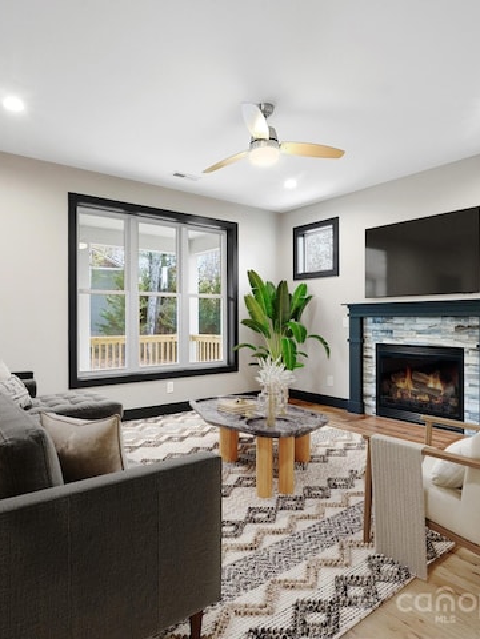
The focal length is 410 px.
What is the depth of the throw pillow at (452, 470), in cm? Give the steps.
Endpoints: (463, 437), (452, 489)
True span ≈ 23.0 cm
Span in the image = sqrt((463 - 452)^2 + (489 - 437)^2) = 53 px
Distance = focal length * true span / span in the image = 410 * 23.0 / 53 = 177.9 cm
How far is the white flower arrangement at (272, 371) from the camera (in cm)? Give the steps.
Endpoints: (256, 377), (294, 377)
True span ≈ 26.9 cm
Span in the image = 294 - 256 = 38 px
Distance = focal length * true span / span in the image = 410 * 26.9 / 38 = 290.2 cm
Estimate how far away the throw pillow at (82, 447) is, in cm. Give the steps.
Endpoints: (39, 421), (120, 421)
True span ≈ 27.3 cm
Span in the image = 120 - 39 = 81 px
Distance = focal length * true span / span in the image = 410 * 27.3 / 81 = 138.2 cm
